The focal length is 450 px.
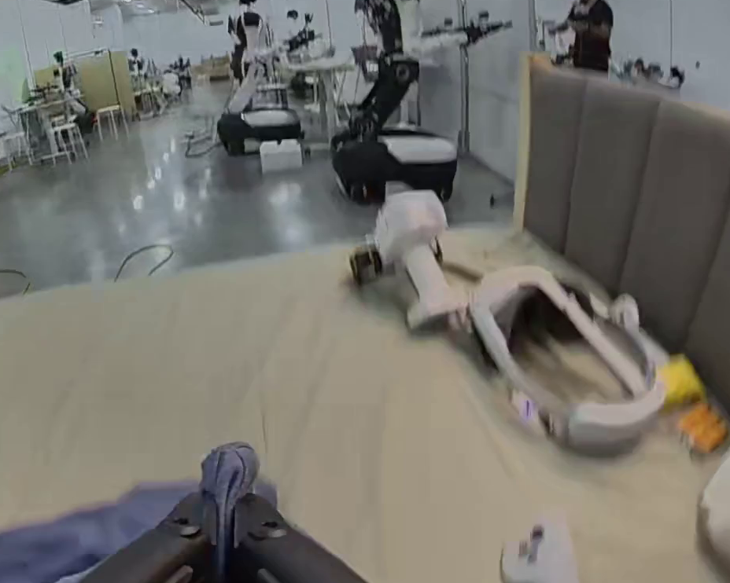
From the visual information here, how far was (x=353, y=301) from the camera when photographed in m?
0.725

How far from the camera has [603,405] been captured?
43.3 centimetres

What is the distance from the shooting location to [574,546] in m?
0.362

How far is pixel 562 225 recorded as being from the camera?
0.828 meters

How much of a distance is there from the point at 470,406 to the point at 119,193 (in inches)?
126.20

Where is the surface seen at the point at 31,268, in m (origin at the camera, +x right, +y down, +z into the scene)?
(-1.737, -0.138, 1.887)

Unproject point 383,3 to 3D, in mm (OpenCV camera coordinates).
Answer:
(193, -1505, 2085)

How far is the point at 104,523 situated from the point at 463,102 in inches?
137.25

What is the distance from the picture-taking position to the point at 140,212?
8.307 ft

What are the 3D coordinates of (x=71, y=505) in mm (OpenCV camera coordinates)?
(-284, 225, 349)

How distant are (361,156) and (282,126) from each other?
146.3 centimetres

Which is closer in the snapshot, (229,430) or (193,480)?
(193,480)

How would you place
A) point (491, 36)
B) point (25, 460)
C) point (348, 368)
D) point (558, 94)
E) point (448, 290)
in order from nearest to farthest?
point (25, 460), point (348, 368), point (448, 290), point (558, 94), point (491, 36)

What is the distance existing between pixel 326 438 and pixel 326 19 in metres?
5.740

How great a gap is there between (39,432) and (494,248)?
838mm

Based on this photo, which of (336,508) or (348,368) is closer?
(336,508)

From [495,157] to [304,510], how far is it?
2931 millimetres

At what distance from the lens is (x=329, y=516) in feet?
1.272

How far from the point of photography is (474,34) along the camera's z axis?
6.933 feet

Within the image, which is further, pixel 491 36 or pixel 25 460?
pixel 491 36

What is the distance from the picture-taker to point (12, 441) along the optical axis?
0.404 meters

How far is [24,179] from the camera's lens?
12.229ft

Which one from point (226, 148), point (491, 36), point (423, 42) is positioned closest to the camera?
point (423, 42)
